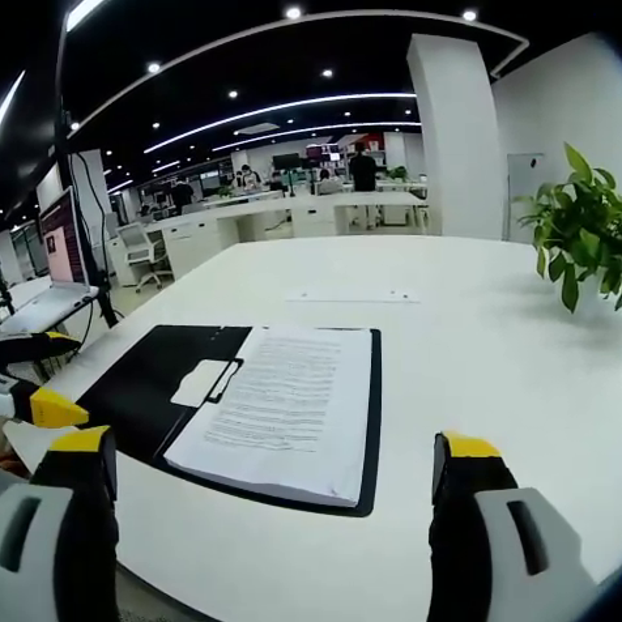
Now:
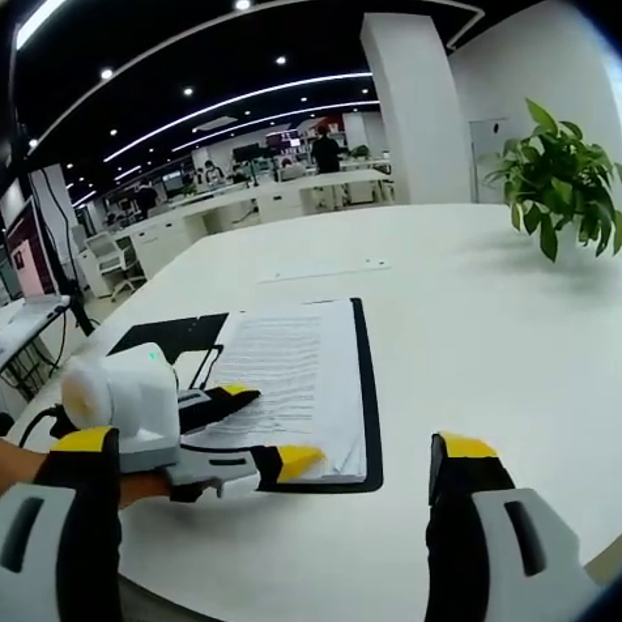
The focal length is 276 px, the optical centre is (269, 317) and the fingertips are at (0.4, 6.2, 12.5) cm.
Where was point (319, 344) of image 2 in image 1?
[335, 370]
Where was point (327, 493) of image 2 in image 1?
[323, 513]
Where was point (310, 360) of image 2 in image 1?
[324, 385]
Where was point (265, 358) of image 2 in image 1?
[283, 378]
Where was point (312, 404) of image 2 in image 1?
[321, 428]
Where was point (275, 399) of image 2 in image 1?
[286, 419]
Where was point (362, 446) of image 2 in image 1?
[359, 474]
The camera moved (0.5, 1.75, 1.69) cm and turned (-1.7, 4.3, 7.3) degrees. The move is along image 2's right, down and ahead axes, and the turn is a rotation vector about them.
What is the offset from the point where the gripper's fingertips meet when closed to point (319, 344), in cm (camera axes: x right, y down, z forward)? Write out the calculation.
In image 1: (335, 370)
Lens distortion: too large to triangulate
Estimated depth: about 35.5 cm
Right of the camera = (x - centre x) * depth / focal length = (319 - 269) * 35.5 / 276 = 6.4 cm
Down from the camera = (y - centre y) * depth / focal length = (344 - 317) * 35.5 / 276 = 3.5 cm
Offset = (right, down, depth) - fingertips = (6.4, 3.5, 35.5) - (0.4, 6.2, 12.5) = (6.0, -2.7, 23.0) cm
Between the fingers? no
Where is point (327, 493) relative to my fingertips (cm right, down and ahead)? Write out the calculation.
In image 1: (323, 513)
Lens distortion: too large to triangulate
Estimated depth: about 19.6 cm
Right of the camera: about 4.9 cm
Down from the camera: about 14.9 cm
Offset = (right, down, depth) - fingertips = (4.9, 14.9, 19.6) - (0.4, 6.2, 12.5) = (4.5, 8.7, 7.1) cm
Between the fingers? no
